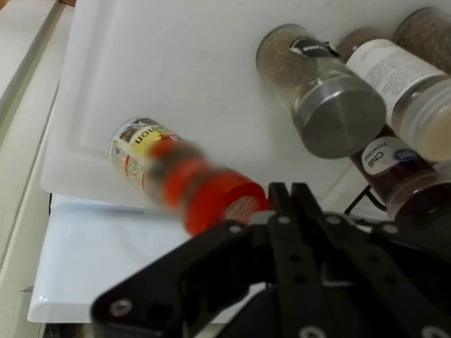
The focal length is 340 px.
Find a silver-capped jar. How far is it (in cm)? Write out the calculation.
Pixel: (320, 94)
Opposite edges: (290, 116), (343, 63)
Size in the image = sqrt((343 - 290)^2 + (116 - 63)^2) = 75 px
Real size ≈ 3.9 cm
Depth = focal length * real size / size in the image = 340 * 3.9 / 75 = 17.7 cm
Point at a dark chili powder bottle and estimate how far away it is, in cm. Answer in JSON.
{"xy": [409, 183], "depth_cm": 23.3}
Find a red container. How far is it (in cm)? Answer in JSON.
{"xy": [221, 202], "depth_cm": 16.7}
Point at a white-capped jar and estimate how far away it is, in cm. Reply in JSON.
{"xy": [433, 108], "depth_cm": 17.8}
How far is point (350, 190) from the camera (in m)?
0.392
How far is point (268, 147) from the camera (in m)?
0.300
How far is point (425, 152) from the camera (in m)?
0.190
